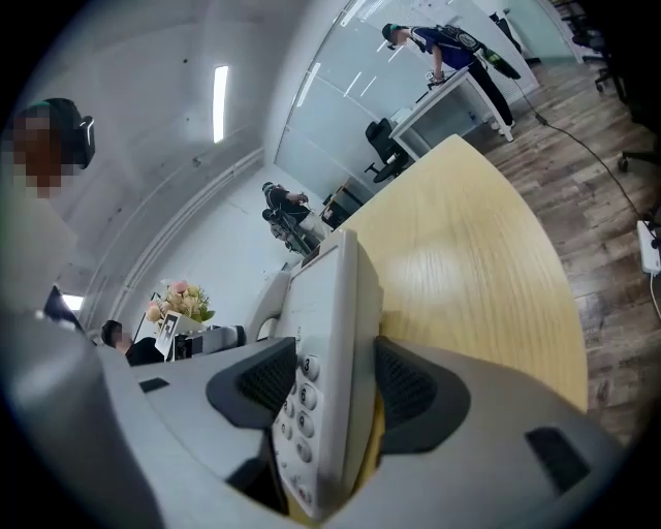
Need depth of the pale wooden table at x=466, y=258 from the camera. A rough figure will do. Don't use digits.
Eleven centimetres.

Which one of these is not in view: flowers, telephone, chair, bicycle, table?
Bicycle

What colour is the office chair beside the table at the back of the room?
Black

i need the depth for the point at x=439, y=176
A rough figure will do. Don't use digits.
Twenty-one centimetres.

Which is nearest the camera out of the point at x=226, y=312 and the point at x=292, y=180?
The point at x=226, y=312.

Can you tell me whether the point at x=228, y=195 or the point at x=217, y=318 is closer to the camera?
The point at x=217, y=318.

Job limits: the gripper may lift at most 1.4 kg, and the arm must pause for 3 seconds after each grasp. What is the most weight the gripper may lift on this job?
1.4 kg

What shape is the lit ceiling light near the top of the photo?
Long, thin rectangle

